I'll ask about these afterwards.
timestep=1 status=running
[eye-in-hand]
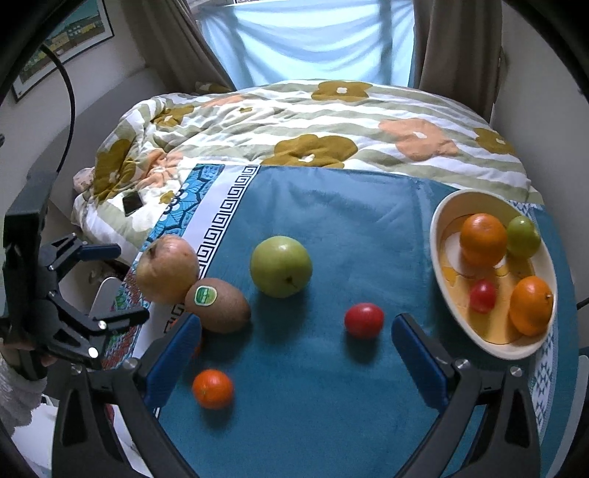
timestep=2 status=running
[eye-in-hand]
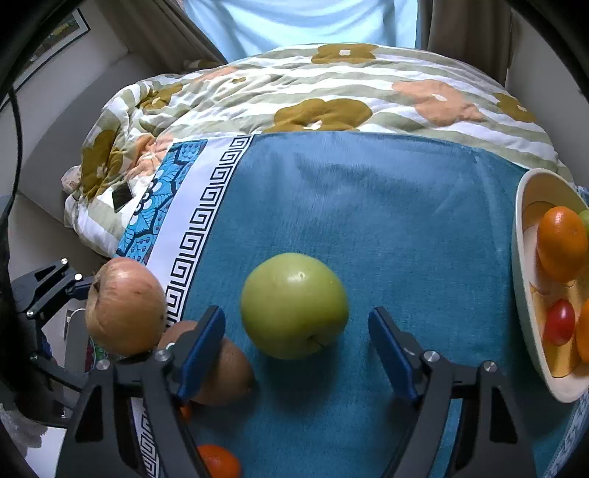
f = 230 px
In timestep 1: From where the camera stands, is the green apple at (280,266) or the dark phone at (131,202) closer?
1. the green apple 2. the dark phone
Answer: 1
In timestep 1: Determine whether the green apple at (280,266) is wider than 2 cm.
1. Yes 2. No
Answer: 1
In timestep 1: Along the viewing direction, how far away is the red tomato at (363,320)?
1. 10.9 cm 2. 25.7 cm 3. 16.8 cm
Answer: 3
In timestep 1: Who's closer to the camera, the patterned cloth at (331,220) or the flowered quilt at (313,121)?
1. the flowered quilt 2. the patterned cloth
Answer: 2
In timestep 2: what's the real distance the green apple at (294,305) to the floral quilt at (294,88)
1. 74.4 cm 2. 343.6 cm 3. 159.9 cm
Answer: 1
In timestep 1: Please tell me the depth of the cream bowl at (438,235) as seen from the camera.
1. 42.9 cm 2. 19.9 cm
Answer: 2
